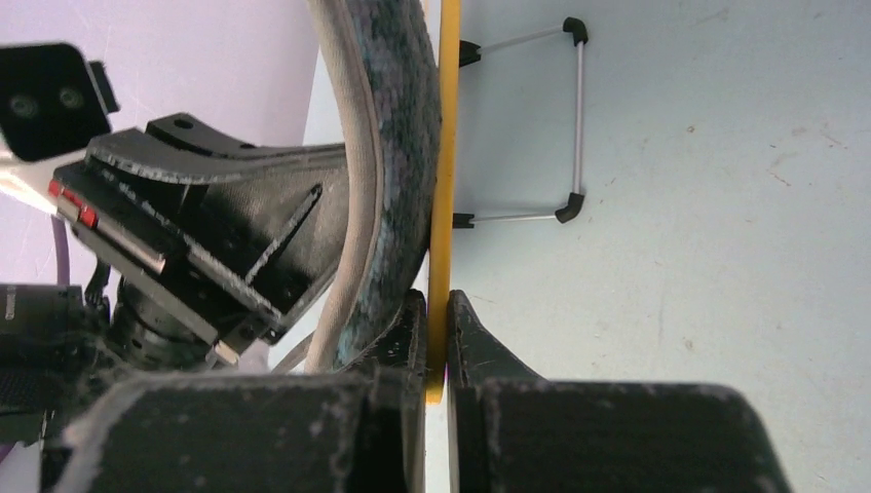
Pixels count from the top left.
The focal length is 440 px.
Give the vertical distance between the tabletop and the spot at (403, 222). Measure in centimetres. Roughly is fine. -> 23 cm
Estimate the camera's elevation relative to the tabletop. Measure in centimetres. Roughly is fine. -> 30 cm
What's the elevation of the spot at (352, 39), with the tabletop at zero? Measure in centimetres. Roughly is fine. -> 25 cm
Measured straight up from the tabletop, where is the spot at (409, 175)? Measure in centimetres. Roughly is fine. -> 23 cm
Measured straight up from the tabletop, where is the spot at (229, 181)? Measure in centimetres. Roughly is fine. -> 24 cm
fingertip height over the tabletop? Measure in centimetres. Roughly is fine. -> 19 cm
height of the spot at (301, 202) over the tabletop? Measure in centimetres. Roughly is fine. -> 22 cm
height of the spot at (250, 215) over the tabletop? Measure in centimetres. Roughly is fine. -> 23 cm
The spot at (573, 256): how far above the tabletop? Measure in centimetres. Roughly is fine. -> 0 cm
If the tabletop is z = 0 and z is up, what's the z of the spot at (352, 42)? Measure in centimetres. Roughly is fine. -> 25 cm
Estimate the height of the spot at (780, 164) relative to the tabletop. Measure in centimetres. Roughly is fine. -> 0 cm
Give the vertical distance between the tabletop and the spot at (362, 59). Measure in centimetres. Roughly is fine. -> 25 cm
